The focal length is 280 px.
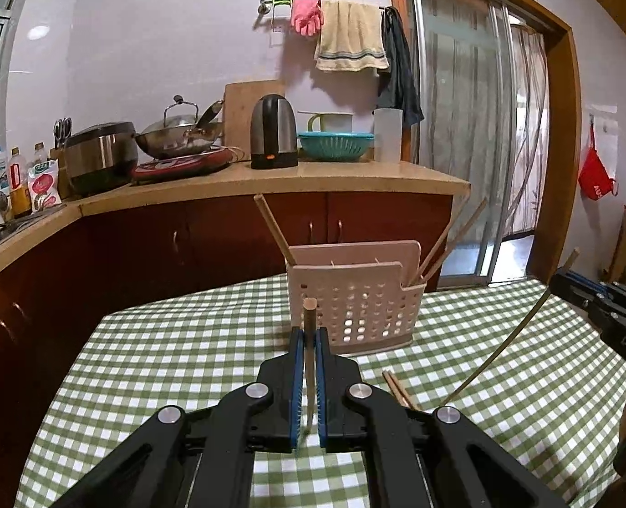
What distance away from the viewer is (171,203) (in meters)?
0.644

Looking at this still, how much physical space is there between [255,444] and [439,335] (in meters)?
0.413

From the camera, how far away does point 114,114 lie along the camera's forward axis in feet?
3.146

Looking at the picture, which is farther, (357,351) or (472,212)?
(472,212)

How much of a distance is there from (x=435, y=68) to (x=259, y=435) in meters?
1.785

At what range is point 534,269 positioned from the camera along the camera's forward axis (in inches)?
68.45

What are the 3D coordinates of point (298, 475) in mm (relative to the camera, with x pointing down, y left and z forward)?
(216, 14, 212)

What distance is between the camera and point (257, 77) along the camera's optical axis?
100.5 cm

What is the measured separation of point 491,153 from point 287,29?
134.5 cm

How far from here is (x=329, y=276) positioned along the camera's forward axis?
12.46 inches

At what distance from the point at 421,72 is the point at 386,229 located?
97.9 cm

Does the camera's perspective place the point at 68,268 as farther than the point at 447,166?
No

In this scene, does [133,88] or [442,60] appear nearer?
[133,88]

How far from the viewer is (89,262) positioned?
65.5 cm

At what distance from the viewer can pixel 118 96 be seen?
928mm

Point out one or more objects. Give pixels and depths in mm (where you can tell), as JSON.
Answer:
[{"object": "worktop", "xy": [183, 351], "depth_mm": 373}, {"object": "pale pink plastic basket", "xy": [356, 301], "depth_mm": 336}, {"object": "wooden chopstick", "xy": [309, 329]}]

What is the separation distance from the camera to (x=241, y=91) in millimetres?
998

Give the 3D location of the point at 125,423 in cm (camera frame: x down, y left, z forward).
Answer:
(20.5, 23.0, 24.0)
